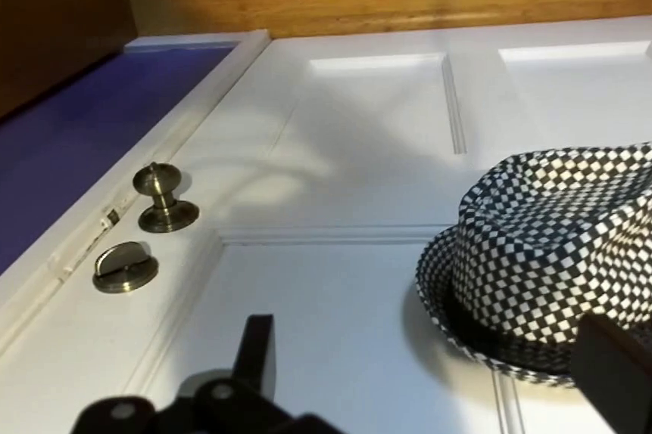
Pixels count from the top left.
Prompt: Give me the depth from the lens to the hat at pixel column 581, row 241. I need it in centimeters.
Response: 35.9 centimeters

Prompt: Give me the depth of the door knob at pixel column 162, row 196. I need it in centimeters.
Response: 61.6 centimeters

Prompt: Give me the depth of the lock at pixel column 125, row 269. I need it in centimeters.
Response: 54.1 centimeters

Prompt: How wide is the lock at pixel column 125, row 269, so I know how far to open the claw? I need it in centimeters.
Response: 6.1 centimeters

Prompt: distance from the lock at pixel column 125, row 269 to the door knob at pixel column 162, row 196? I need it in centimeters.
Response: 11.2 centimeters

